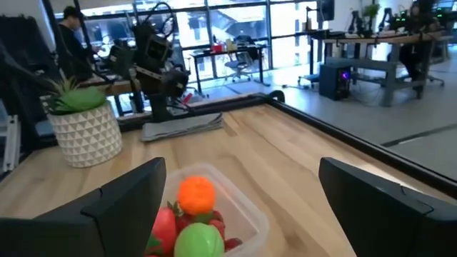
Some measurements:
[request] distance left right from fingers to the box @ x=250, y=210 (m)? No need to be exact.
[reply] 0.02 m to the right.
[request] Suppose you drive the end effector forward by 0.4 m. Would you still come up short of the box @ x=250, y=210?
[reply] Nope.
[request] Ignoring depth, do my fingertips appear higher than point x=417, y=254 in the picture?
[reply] Yep.
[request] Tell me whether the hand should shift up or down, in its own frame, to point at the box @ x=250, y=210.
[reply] Down.
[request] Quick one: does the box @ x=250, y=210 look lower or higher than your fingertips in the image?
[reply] Lower.
